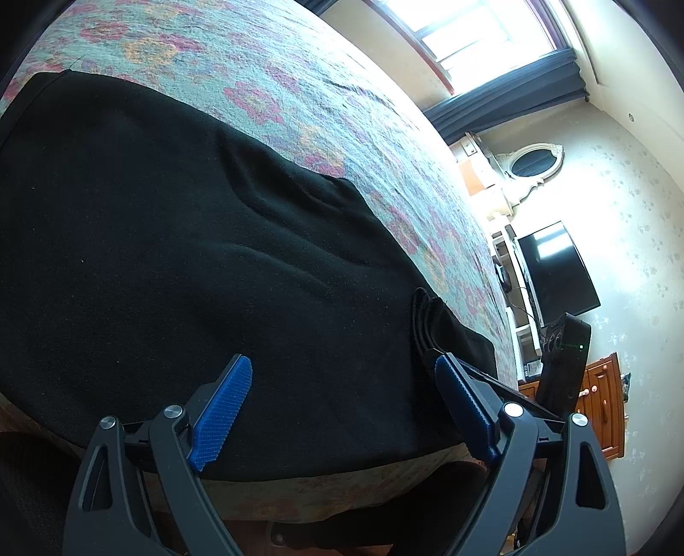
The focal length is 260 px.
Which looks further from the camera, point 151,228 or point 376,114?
point 376,114

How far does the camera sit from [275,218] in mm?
172

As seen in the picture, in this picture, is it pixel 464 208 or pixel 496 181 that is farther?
pixel 496 181

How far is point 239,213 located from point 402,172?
0.414m

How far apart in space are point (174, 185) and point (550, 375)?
29.4cm

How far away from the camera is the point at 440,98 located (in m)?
2.444

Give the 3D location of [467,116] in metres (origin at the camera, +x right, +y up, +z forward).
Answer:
(1.515, 2.035, 2.438)

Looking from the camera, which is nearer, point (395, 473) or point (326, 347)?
point (326, 347)

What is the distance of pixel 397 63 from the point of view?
212.8 centimetres

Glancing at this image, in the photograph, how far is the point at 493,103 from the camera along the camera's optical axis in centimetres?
219.9

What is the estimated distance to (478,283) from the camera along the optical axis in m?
0.619

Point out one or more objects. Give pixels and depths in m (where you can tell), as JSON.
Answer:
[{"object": "oval mirror", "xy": [530, 162]}, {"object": "television", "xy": [556, 269], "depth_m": 1.543}, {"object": "wooden cabinet", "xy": [606, 402]}, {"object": "pants", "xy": [172, 235], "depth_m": 0.110}]

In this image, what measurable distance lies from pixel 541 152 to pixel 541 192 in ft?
2.220

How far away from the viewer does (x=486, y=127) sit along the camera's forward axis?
2.518m

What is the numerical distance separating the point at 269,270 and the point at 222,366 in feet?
0.208

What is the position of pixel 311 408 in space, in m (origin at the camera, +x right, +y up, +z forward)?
(-0.018, -0.072, 0.139)

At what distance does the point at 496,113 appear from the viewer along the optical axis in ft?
7.594

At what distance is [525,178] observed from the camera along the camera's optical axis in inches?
86.63
